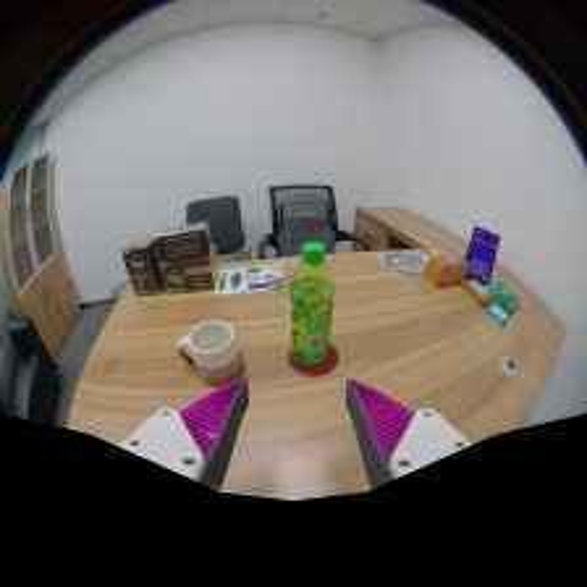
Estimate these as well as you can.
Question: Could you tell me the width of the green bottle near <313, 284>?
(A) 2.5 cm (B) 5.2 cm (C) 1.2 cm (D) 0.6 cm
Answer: B

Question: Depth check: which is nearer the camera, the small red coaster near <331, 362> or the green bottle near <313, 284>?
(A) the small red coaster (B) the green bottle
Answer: B

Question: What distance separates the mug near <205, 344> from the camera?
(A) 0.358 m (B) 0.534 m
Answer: A

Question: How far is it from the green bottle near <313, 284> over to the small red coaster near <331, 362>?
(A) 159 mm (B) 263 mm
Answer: A

